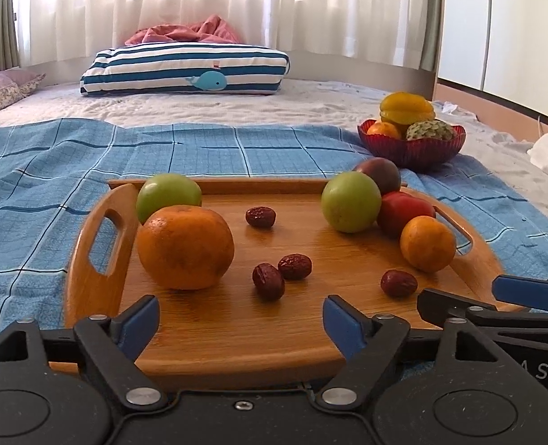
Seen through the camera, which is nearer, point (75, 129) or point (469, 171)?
point (75, 129)

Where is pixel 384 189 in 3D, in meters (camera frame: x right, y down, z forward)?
(0.119, -0.035, 0.345)

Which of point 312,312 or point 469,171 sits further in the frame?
point 469,171

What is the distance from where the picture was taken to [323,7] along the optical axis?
141.1cm

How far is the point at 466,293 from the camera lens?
0.856 ft

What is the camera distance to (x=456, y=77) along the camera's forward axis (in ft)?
4.331

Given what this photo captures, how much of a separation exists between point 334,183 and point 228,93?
0.837 meters

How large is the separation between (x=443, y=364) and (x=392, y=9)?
6.201 ft

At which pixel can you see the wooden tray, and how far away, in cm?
(200, 349), 19.3 cm

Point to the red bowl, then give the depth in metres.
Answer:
(411,146), 0.525 metres

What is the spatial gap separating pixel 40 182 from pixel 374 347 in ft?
1.482

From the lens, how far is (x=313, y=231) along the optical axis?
32.4 cm

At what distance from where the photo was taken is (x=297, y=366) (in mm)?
170

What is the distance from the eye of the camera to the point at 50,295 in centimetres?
20.1

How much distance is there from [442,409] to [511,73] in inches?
56.72

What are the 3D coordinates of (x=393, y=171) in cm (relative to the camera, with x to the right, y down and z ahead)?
(13.2, -5.6, 35.1)

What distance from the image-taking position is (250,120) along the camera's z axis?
0.736 metres

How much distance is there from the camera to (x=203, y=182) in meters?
0.363

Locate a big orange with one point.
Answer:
[186, 247]
